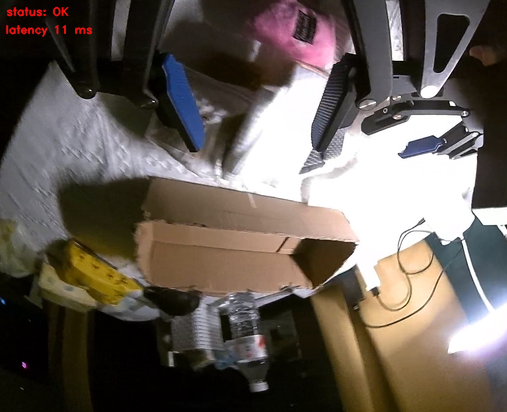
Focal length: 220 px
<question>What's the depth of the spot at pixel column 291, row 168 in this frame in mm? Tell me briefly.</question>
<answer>185 millimeters, roughly.</answer>
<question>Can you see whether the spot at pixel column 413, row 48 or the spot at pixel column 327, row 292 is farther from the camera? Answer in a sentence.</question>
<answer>The spot at pixel column 327, row 292, it's more distant.</answer>
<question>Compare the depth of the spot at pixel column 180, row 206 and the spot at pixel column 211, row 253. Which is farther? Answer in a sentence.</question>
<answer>The spot at pixel column 211, row 253 sits farther back.</answer>
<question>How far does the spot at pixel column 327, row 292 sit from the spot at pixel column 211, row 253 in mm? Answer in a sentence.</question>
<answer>I get 305 millimeters.</answer>
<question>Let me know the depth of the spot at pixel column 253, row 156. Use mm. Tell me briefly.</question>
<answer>164 millimeters from the camera.</answer>
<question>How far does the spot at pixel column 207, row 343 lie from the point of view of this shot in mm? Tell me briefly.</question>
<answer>About 429 millimeters.</answer>
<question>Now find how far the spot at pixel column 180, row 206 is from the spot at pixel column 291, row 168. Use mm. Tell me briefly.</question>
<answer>~107 millimeters</answer>
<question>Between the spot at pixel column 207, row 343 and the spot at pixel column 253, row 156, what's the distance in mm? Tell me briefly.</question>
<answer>roughly 448 millimeters</answer>
